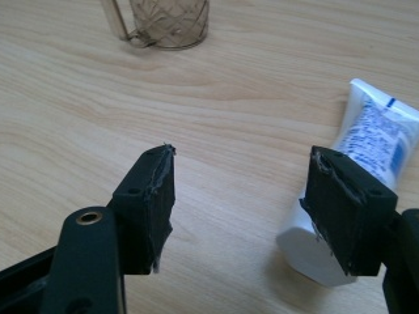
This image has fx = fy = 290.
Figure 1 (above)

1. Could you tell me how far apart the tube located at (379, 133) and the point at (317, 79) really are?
0.106m
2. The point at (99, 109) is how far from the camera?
0.218m
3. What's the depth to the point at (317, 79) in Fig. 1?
0.243m
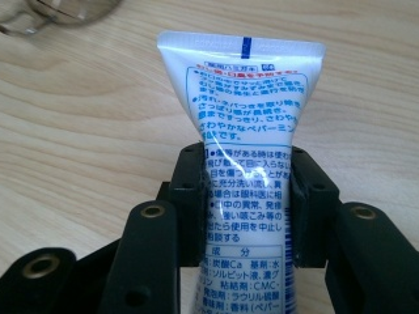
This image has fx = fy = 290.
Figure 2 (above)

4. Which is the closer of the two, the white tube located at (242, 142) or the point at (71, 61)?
the white tube located at (242, 142)
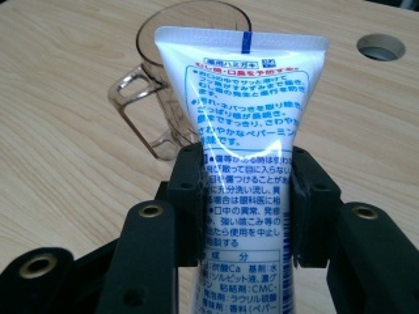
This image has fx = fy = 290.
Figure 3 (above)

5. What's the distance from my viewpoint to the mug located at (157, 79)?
0.182m
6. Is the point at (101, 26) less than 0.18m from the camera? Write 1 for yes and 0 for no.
0
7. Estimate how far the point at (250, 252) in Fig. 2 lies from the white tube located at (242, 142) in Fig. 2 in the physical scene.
0.032m
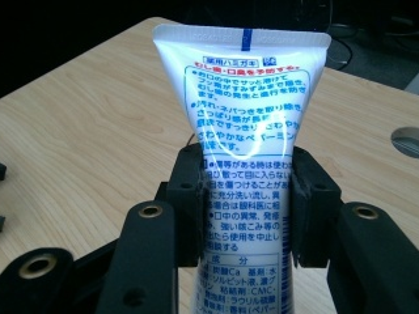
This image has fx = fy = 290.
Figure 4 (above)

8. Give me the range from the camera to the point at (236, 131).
0.089m
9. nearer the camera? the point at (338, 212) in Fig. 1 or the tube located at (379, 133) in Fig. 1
the point at (338, 212) in Fig. 1
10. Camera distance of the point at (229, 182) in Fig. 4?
0.086m
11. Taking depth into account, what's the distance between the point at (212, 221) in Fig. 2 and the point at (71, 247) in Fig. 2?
0.100m
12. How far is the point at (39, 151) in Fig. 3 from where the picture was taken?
0.282m
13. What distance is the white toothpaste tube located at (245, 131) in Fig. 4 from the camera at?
0.089m
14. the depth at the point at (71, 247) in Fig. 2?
0.148m
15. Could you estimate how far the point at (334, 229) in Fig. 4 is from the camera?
0.073m
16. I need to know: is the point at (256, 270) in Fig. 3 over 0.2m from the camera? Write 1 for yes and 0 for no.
0
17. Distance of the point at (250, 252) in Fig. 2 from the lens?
0.081m
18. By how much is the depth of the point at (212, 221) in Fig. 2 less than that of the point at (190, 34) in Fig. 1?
0.180m
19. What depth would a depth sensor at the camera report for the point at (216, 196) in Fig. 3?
0.086m
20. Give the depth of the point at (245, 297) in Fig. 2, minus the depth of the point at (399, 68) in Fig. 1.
-0.176m
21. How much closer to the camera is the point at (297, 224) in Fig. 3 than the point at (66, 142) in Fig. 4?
0.305m
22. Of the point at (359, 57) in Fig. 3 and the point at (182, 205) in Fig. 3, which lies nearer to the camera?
the point at (182, 205) in Fig. 3
